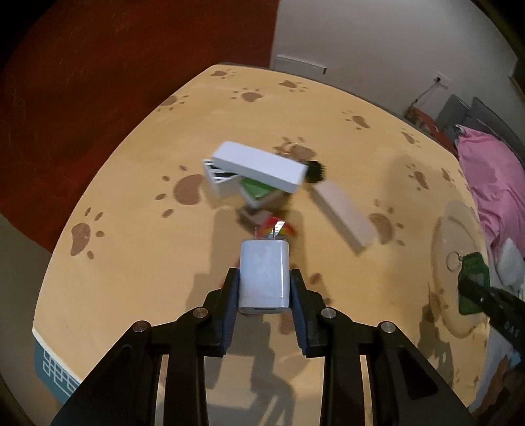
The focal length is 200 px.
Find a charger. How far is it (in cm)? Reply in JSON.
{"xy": [264, 275], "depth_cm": 11.3}
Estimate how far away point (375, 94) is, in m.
1.22
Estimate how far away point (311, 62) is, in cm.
118.6
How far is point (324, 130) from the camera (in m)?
0.30
